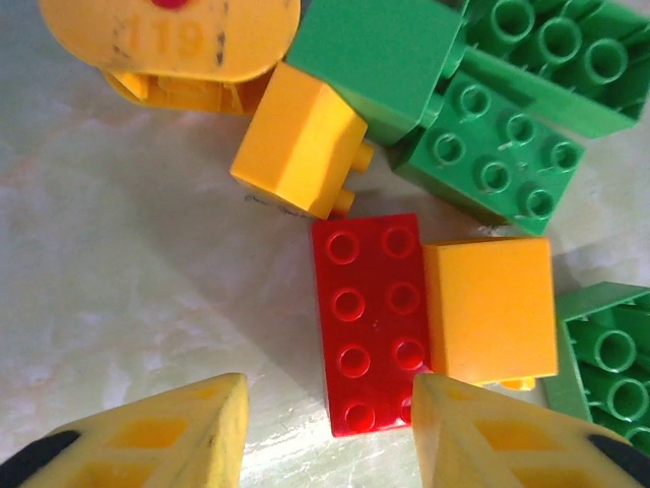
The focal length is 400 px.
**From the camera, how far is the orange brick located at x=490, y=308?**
I'd estimate 107 mm.

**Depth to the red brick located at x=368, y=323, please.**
113 mm.

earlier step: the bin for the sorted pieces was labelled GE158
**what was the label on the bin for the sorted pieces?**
GE158

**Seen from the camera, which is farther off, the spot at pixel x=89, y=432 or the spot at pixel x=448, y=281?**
the spot at pixel x=448, y=281

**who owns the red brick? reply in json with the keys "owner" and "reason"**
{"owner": null, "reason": "can't tell who owns it from a photo"}

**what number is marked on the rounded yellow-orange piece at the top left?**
119

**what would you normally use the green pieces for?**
building things in play

